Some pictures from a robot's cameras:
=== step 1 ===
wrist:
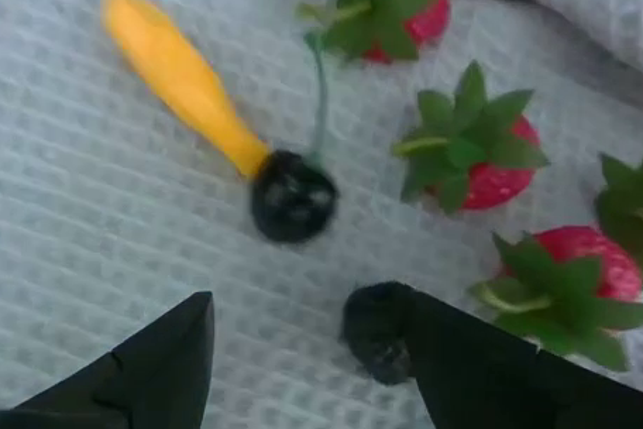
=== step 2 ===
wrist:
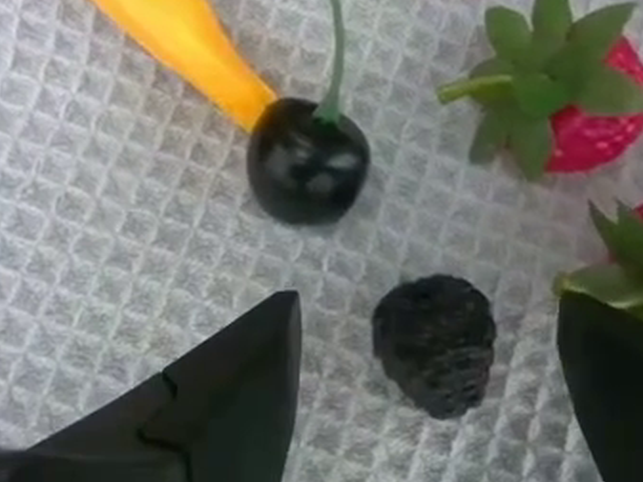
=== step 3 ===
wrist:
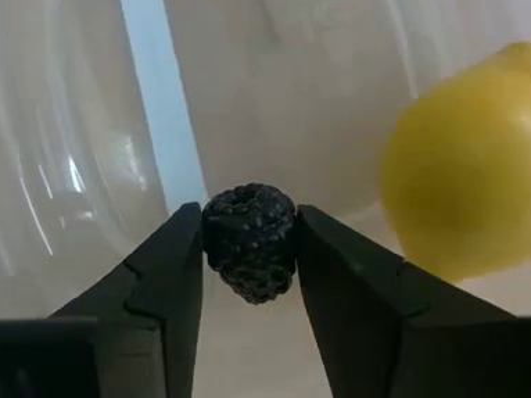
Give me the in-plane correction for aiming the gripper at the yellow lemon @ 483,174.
4.6 centimeters to the right and 1.7 centimeters up should do it.
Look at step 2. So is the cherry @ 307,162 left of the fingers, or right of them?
Left, no doubt.
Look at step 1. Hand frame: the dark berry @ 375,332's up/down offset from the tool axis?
0.6 centimeters down in the wrist view.
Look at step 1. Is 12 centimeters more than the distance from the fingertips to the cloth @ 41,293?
yes
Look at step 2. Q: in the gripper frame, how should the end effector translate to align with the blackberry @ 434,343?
0.2 centimeters to the left and 0.5 centimeters down in the gripper's own frame.
